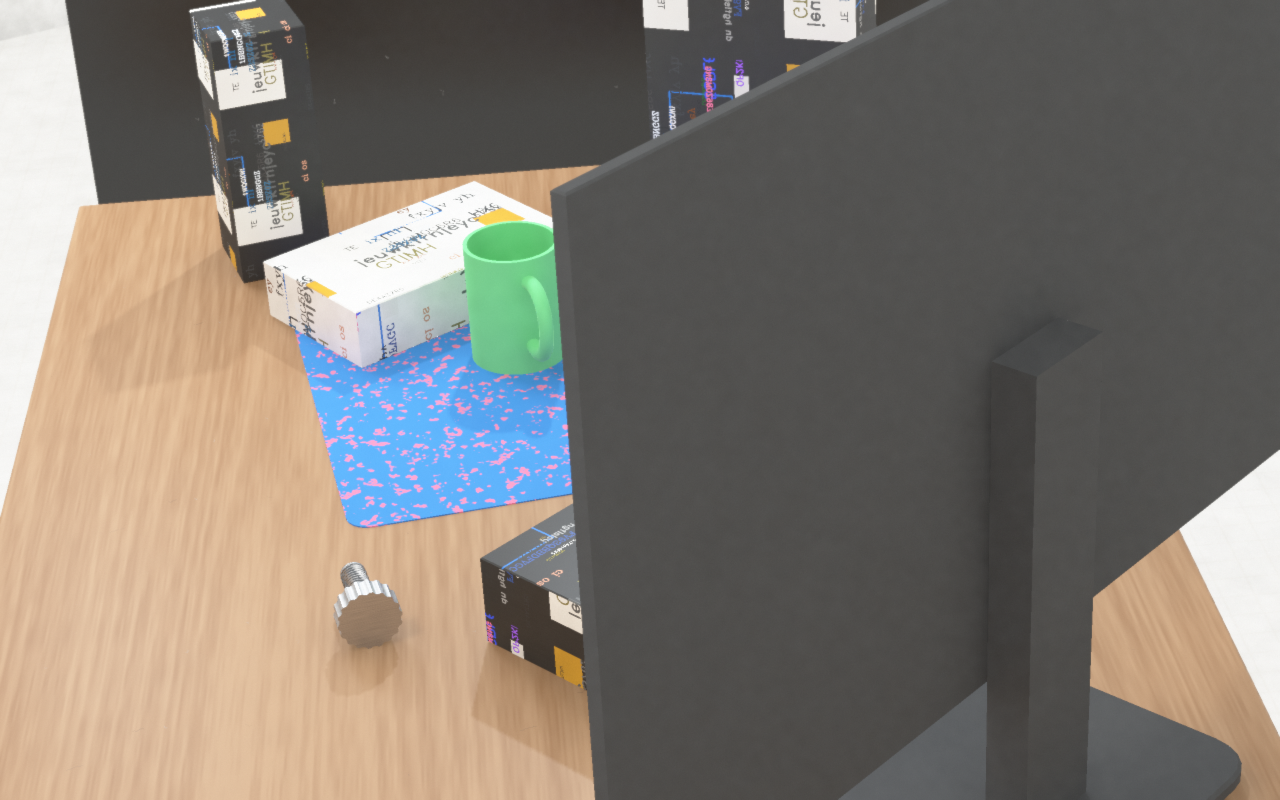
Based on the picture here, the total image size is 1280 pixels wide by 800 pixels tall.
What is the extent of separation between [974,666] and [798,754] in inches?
5.53

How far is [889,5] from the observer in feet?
7.442

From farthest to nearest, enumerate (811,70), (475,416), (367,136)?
(367,136) > (475,416) > (811,70)

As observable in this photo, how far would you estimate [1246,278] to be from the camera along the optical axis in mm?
1419

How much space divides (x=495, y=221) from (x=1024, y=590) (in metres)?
0.765

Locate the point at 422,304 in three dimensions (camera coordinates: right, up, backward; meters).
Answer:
(-0.153, 0.067, -1.878)

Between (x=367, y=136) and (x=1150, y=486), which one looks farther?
(x=367, y=136)

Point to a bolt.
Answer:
[366,609]

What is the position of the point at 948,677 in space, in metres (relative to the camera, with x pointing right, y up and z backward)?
(0.150, -0.135, -1.301)

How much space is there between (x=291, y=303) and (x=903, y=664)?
770 mm

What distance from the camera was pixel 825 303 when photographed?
3.698 feet

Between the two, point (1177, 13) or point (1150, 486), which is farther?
point (1150, 486)

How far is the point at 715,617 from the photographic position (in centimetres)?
113.3

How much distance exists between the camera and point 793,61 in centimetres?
193.5

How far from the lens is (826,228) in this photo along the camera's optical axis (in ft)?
3.647

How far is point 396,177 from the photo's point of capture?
2309mm

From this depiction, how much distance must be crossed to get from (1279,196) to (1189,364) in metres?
0.106

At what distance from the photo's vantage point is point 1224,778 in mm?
1396
